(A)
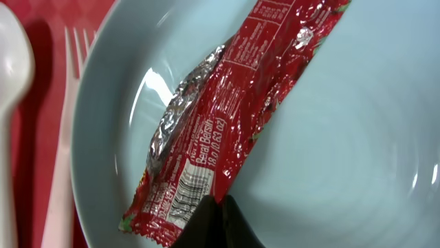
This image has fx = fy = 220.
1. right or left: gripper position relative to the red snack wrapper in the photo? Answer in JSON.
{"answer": "left"}
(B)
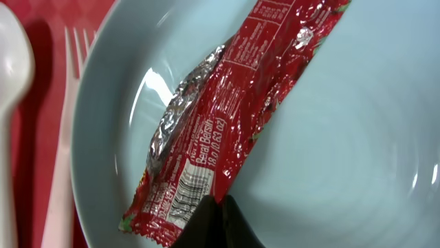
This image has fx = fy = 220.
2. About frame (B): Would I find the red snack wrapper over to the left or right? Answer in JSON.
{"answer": "right"}
